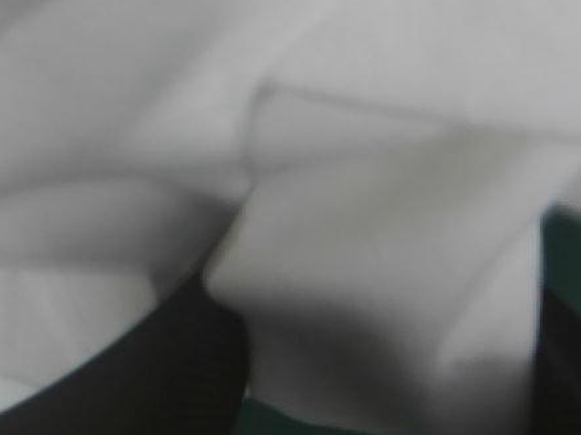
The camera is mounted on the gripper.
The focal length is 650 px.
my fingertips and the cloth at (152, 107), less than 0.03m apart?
no
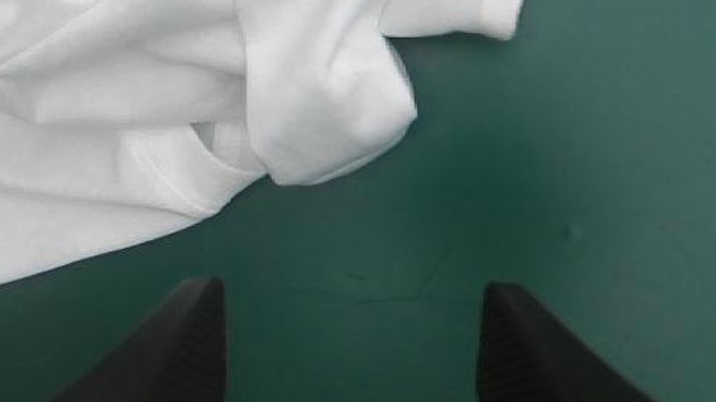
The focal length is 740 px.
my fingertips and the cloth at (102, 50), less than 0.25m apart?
yes
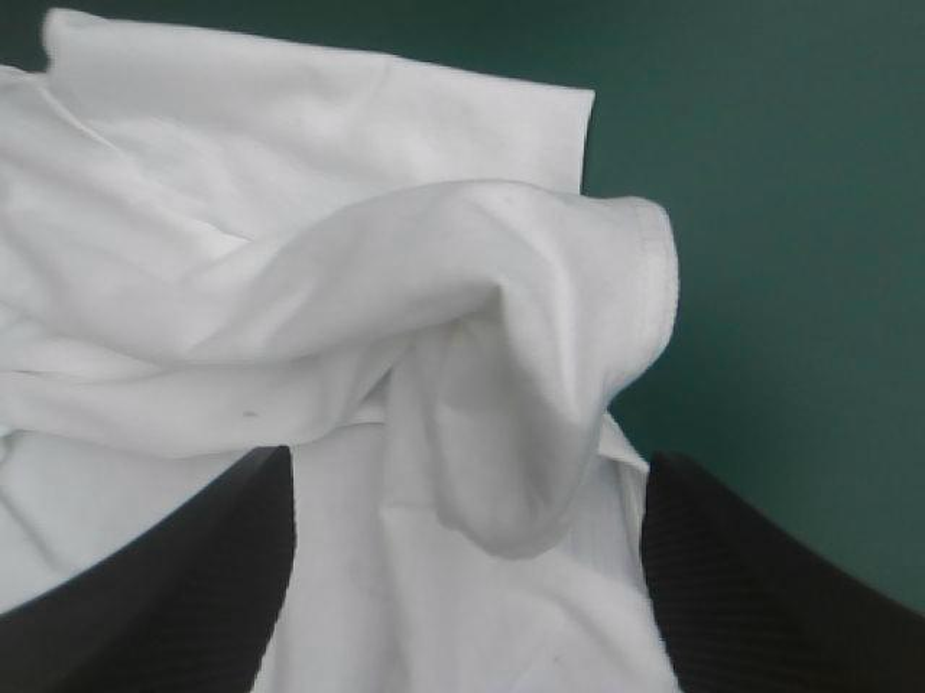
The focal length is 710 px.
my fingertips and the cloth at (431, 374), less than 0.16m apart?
yes
